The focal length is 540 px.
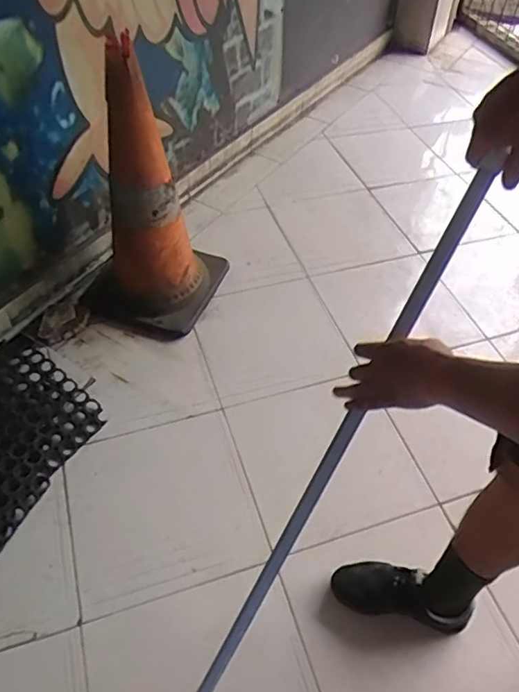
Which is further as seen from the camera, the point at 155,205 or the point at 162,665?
the point at 155,205

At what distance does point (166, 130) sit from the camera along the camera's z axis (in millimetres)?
1768

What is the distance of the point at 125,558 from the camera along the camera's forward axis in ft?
3.880

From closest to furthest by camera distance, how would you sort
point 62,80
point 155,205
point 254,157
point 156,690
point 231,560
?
point 156,690 < point 231,560 < point 62,80 < point 155,205 < point 254,157

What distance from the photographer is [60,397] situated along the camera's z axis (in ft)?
4.683

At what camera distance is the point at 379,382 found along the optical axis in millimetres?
662

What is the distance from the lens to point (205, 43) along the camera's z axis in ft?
5.891

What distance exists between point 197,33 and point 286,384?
113.7cm

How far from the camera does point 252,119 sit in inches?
90.20

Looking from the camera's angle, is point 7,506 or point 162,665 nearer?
point 162,665

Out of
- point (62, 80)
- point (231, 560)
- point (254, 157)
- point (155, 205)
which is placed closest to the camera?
point (231, 560)

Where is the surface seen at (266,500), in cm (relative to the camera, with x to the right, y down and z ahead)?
(1.7, 36.5, 128.6)

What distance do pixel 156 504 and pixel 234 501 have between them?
0.597 feet

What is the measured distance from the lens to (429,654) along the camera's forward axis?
3.505ft

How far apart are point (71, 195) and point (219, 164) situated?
79.8 cm

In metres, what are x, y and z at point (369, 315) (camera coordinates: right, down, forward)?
(0.355, -0.098, 1.748)

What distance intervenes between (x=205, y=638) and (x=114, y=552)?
10.59 inches

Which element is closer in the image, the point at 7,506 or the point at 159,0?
the point at 7,506

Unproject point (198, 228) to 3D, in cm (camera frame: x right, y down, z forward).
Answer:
(-21.3, -41.1, 190.3)

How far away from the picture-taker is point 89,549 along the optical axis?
3.906 feet

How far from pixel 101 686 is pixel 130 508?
354mm

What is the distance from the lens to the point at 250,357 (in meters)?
1.584

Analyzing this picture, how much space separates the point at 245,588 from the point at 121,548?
0.947 feet
